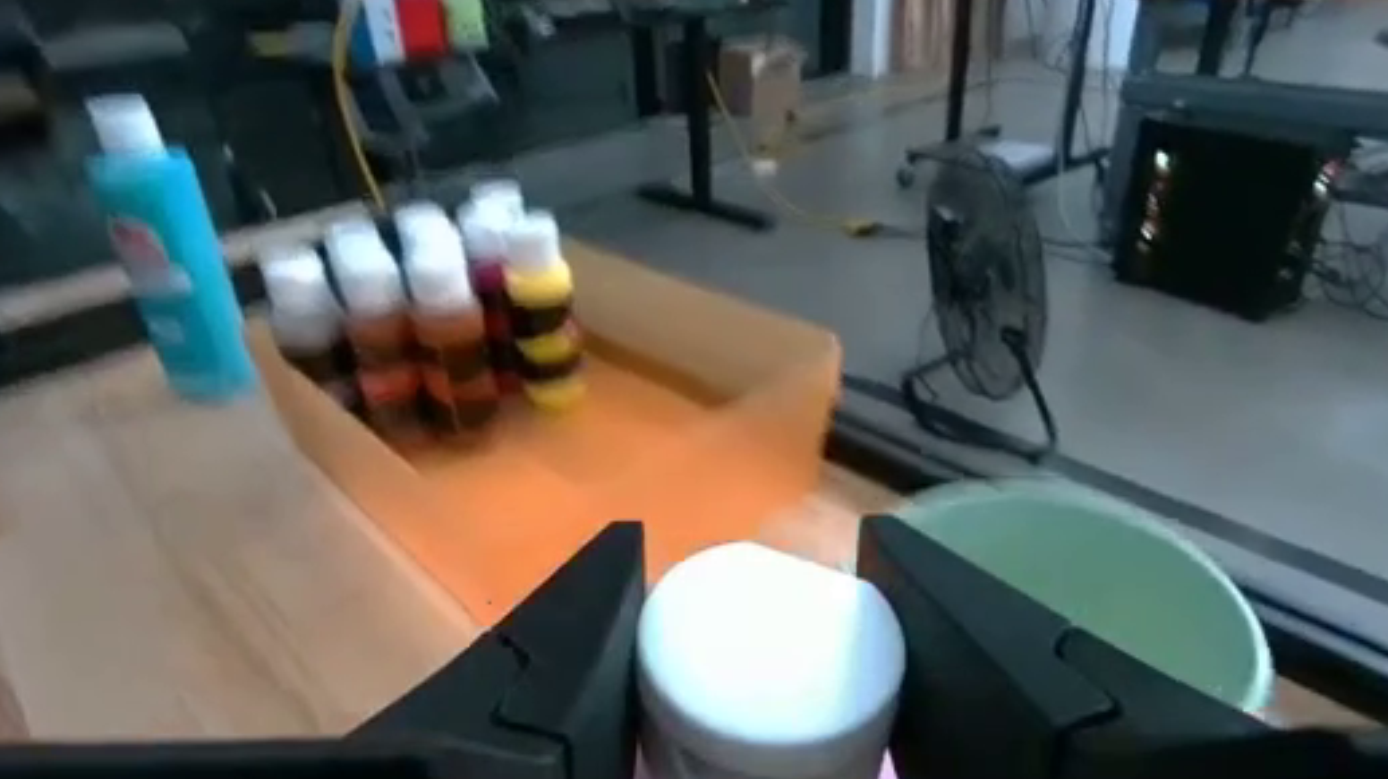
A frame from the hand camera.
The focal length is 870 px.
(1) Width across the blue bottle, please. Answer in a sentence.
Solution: Edge to edge, the blue bottle spans 4.9cm.
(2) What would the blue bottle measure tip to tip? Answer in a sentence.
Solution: A ruler laid along the blue bottle would read about 17.1cm.
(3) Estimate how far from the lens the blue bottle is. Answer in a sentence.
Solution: Along the camera's viewing axis, the blue bottle is 45.0cm out.
